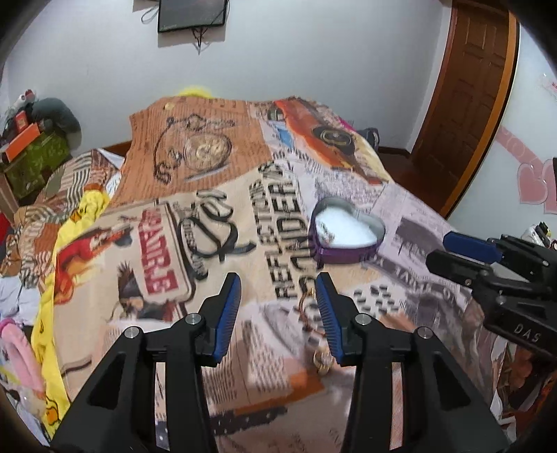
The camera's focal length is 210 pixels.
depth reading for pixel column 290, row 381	5.4 inches
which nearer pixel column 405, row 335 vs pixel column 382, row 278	pixel column 405, row 335
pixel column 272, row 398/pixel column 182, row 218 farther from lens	pixel column 182, row 218
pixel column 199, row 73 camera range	39.6 inches
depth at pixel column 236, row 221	10.8 inches
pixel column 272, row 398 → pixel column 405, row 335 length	4.8 inches
